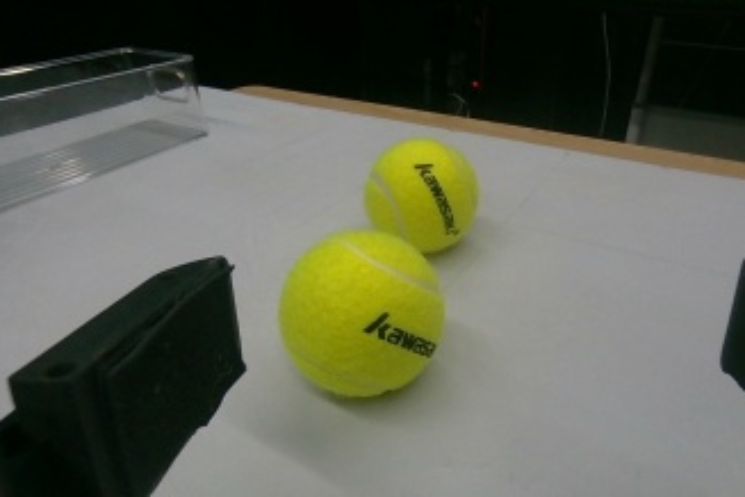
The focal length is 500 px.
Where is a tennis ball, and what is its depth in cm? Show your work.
Position in the image: (361, 302)
Endpoints: (279, 313), (443, 313)
Size in pixels = 443 - 279 = 164 px
True size ≈ 6.2 cm
Distance = focal length · true size / size in pixels = 500 · 6.2 / 164 = 18.9 cm
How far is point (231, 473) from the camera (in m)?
0.180
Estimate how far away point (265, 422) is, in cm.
19.8
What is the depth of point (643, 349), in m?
0.234
